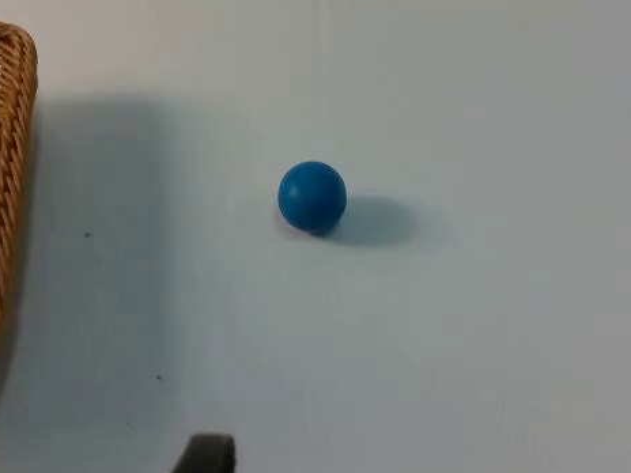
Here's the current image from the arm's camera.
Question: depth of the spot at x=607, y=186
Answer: 55.2 centimeters

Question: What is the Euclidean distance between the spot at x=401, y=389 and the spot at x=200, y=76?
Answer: 30.5 centimeters

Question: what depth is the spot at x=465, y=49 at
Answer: 65.4 centimeters

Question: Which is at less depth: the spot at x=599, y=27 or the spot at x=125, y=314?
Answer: the spot at x=125, y=314

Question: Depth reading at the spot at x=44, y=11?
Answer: 68.5 centimeters

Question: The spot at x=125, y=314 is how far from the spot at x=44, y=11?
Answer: 33.2 centimeters

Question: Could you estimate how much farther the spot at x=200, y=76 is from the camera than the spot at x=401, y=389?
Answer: 18.4 centimeters

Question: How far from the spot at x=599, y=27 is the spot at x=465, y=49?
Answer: 10.8 centimeters

